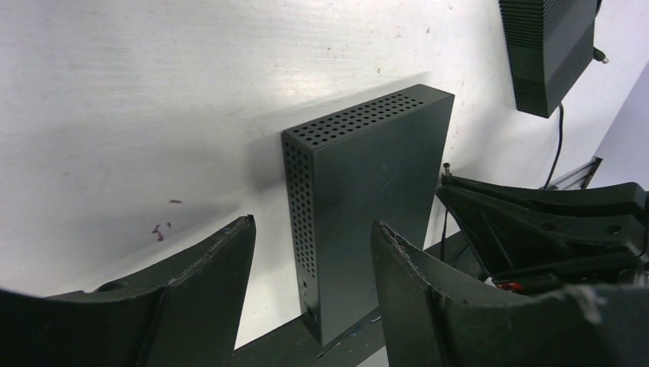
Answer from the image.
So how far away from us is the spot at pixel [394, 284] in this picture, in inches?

Roughly 3.8 inches.

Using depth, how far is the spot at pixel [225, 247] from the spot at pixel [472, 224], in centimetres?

Roughly 21.0 centimetres.

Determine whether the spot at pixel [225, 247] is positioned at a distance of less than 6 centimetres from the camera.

No.

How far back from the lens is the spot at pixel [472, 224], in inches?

Roughly 10.1 inches.

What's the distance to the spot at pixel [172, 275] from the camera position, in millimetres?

Roughly 82 millimetres.

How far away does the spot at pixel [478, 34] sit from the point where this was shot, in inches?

Roughly 8.4 inches.

